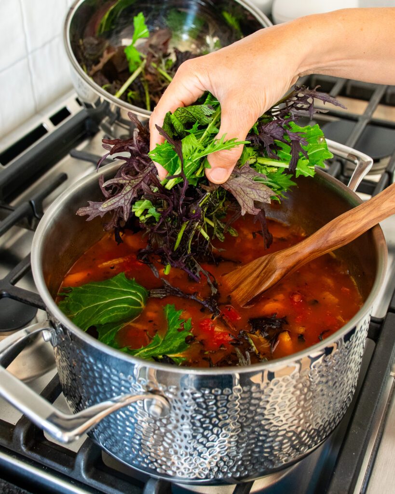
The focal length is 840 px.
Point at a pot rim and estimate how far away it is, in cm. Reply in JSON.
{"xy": [196, 370], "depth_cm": 53.8}
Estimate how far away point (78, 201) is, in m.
0.712
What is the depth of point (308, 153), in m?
0.706
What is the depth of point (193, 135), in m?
0.645
